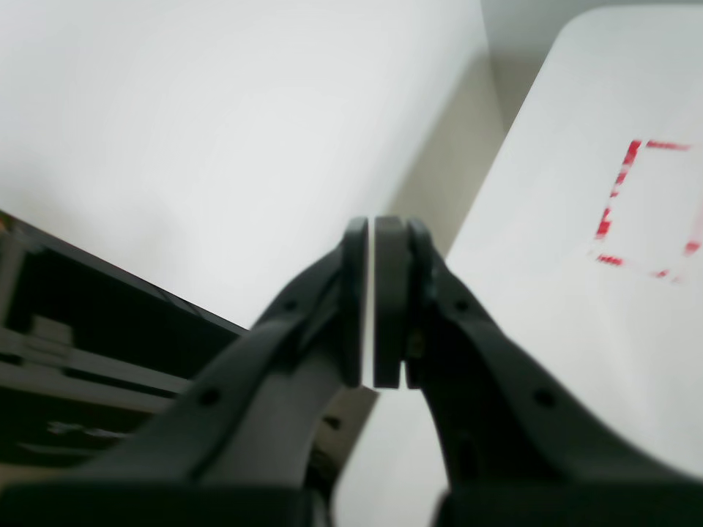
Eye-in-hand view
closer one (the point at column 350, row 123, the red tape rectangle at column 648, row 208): red tape rectangle at column 648, row 208
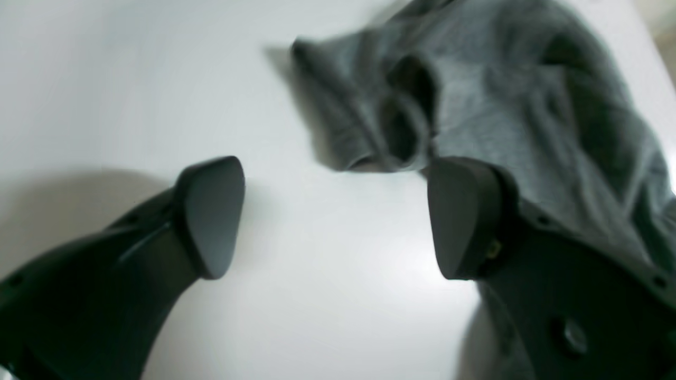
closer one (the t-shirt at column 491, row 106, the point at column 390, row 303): point at column 390, row 303
